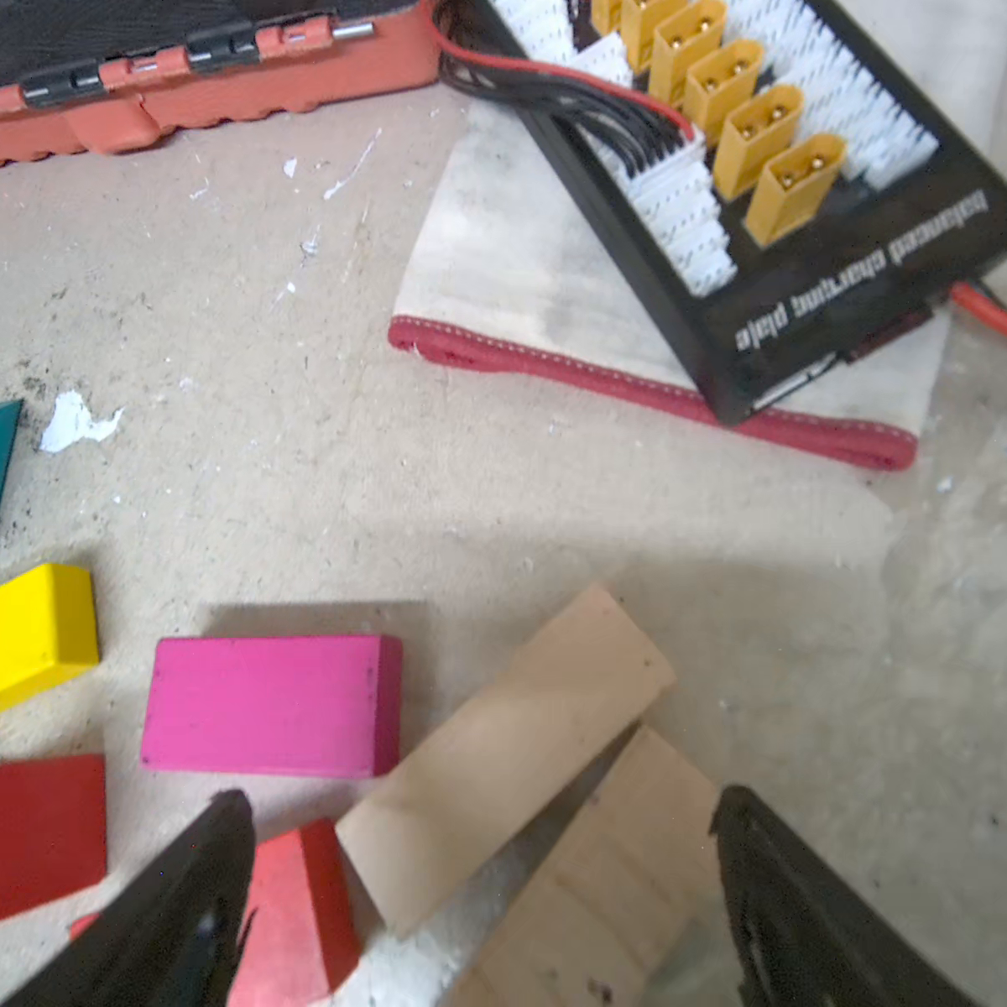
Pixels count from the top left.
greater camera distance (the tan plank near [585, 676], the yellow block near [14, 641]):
yellow block
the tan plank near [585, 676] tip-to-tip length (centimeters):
7.6
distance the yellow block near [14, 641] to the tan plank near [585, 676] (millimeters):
153
